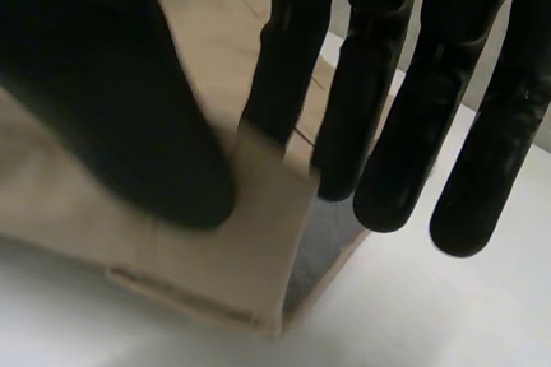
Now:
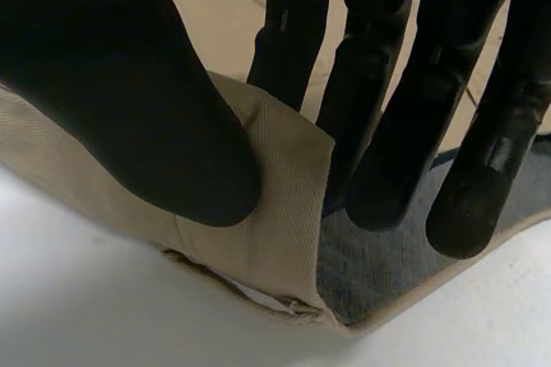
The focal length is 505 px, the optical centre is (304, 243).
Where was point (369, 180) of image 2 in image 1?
moved
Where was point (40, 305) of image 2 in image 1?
out of view
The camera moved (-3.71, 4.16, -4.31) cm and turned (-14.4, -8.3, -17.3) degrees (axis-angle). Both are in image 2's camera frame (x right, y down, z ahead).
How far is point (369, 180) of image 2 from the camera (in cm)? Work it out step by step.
Same point in image 1: it moved, so can't triangulate
Estimated depth ≈ 13.0 cm
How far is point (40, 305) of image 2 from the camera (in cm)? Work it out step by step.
Same point in image 1: out of view, so can't triangulate
Estimated depth ≈ 12.8 cm
